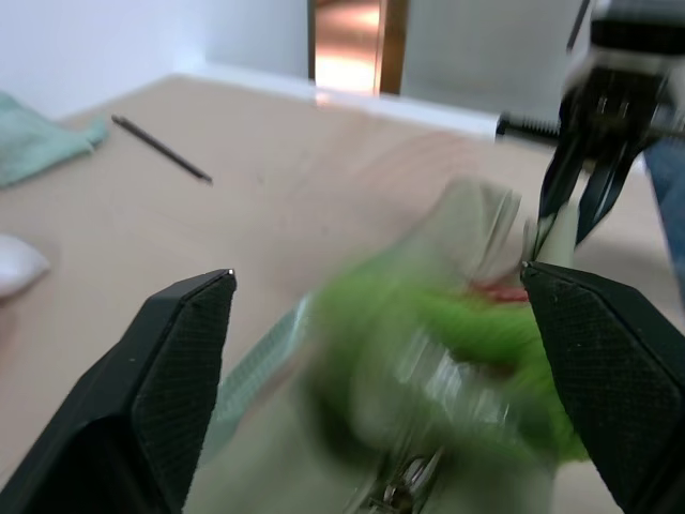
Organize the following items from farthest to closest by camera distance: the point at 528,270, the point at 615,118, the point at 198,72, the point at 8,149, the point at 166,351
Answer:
the point at 198,72
the point at 8,149
the point at 615,118
the point at 528,270
the point at 166,351

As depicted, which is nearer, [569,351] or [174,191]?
[569,351]

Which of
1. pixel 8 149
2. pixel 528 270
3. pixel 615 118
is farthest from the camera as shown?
pixel 8 149

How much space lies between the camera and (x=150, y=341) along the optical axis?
0.07m

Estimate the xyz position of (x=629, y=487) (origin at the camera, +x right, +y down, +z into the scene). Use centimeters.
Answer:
(4.4, 3.6, 6.5)

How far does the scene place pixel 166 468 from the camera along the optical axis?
62 mm

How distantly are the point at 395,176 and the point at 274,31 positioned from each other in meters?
0.67

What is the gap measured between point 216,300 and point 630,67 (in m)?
0.23

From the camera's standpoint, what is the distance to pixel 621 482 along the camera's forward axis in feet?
0.22

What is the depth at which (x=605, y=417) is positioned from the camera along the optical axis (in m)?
0.07

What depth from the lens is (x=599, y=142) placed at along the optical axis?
0.22 metres

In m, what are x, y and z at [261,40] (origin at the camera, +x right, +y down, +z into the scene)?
(-0.186, -0.486, 0.930)

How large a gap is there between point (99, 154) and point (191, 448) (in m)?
0.53

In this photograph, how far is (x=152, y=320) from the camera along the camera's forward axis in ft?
0.23

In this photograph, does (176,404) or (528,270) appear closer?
(176,404)

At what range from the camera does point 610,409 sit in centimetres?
7.0

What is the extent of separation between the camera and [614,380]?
6.9cm

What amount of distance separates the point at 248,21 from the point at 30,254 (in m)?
0.74

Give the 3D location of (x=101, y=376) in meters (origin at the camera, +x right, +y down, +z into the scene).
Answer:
(-0.036, 0.017, 0.061)

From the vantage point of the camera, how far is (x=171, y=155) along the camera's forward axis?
501mm

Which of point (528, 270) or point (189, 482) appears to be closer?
point (189, 482)

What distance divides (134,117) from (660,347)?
65.9 cm

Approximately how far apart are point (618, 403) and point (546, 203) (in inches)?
6.69
